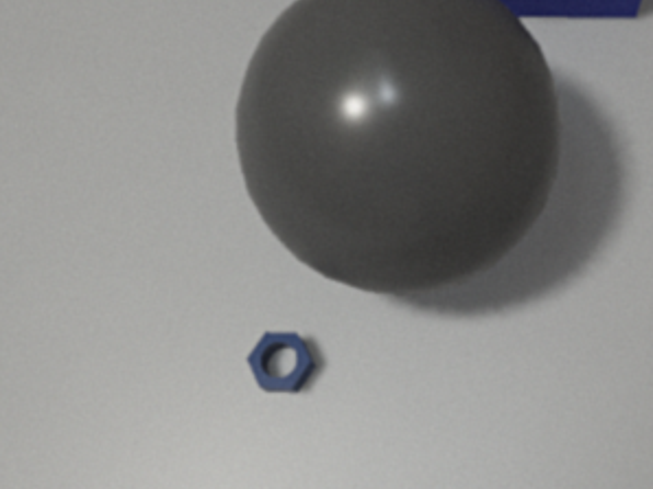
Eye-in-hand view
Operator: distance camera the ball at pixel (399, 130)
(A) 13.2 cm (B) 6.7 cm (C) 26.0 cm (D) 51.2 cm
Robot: A
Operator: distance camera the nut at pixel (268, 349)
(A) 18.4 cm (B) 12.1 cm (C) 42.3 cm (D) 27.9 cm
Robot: A
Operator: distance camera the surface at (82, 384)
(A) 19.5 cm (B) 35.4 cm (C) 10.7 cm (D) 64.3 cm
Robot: A
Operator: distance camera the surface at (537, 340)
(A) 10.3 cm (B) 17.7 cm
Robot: B
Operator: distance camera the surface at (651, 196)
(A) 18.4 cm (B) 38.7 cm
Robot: A
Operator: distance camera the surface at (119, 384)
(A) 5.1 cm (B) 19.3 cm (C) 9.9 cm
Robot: B
